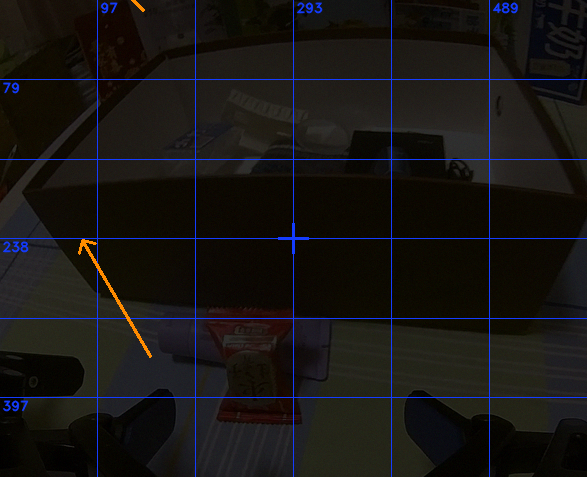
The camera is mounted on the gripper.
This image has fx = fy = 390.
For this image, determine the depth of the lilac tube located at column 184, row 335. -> ~242 mm.
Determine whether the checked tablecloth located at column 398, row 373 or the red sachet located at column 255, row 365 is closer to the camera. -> The red sachet.
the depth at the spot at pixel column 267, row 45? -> ~369 mm.
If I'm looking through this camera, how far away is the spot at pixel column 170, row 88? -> ~412 mm.
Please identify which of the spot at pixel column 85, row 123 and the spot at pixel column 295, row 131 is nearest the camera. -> The spot at pixel column 85, row 123.
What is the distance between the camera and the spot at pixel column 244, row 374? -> ~203 mm.
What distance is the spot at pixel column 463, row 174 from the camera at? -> ~311 mm.
